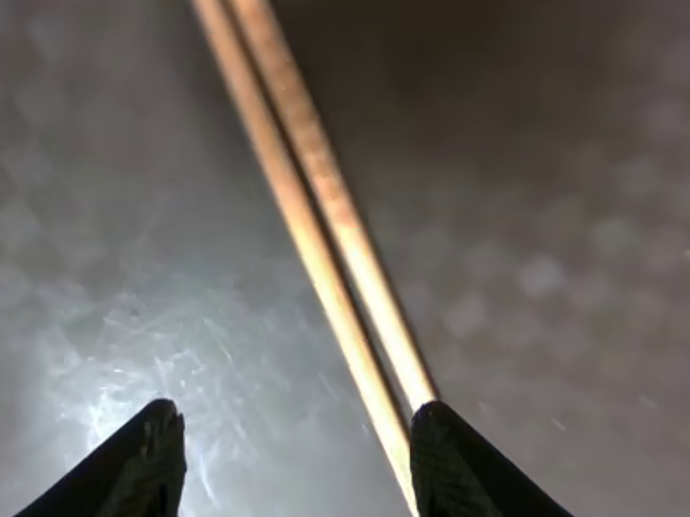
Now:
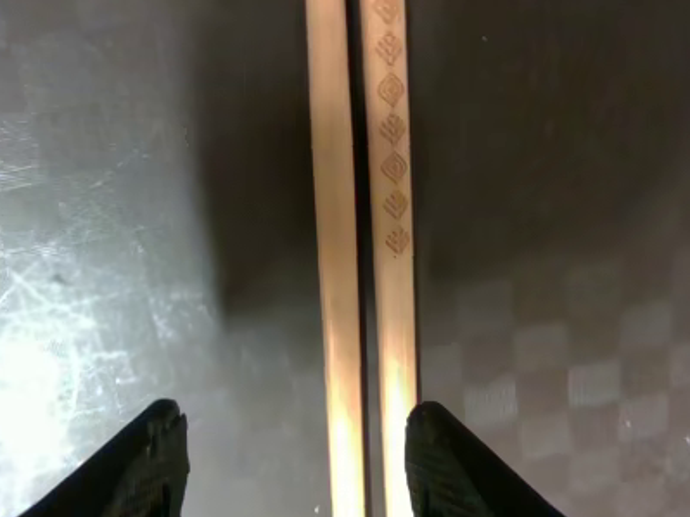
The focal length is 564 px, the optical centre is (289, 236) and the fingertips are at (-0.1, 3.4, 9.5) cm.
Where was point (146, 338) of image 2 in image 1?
[202, 335]
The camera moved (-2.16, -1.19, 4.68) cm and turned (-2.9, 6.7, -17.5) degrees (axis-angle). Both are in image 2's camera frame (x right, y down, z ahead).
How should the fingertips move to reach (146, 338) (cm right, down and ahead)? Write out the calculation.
Match in image 1: (202, 335)
Lens distortion: small
With the camera's turn undone = (202, 335) rotated by (2.9, -6.7, 17.5) degrees = (112, 267)
Disparity in y = 267 − 338 = -71 px
Pixels from centre = 267 − 236 = 31 px
Depth = (focal length × move down − pixels from centre × move ahead) ÷ disparity = (564 × (-1.19) − 31 × 4.68) ÷ (-71) = (-671.16 − 145.08) ÷ (-71) = -816.24 ÷ (-71) = 11.5 cm
Right of the camera = (x − centre x) × depth ÷ focal length = (146 − 289) × 11.5 ÷ 564 = -2.9 cm
Down from the camera = (y − centre y) × depth ÷ focal length = (338 − 236) × 11.5 ÷ 564 = 2.1 cm
From the fingertips = (right, down, depth) − fingertips = (-2.9, 2.1, 11.5) − (-0.1, 3.4, 9.5) = (-2.8, -1.3, 2.0) cm
Would the fingertips close on that exact spot? no
